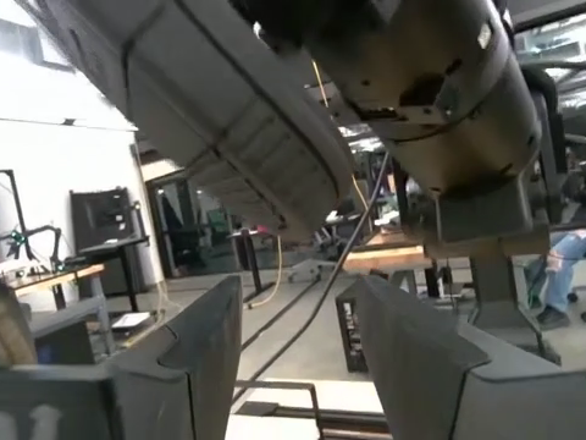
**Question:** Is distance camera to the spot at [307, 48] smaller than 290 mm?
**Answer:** Yes

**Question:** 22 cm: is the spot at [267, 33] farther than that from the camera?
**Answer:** No

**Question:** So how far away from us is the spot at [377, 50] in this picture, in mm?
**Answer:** Roughly 119 mm.

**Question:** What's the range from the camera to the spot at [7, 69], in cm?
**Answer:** Around 304.7 cm.

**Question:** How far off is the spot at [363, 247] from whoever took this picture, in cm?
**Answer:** Around 193.7 cm.

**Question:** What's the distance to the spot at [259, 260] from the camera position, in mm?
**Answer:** It's about 5013 mm away.

